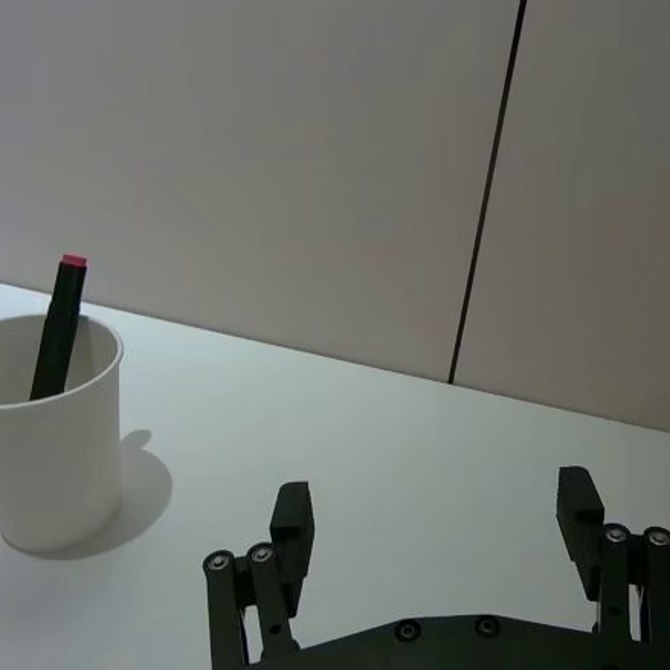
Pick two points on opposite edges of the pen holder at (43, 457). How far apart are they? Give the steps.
True size: about 13.2 cm
Edges: (29, 316), (29, 550)
Apparent size = 550 - 316 = 234 px
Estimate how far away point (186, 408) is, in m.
0.464
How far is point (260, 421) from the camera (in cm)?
46.3
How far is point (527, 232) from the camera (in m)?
0.456
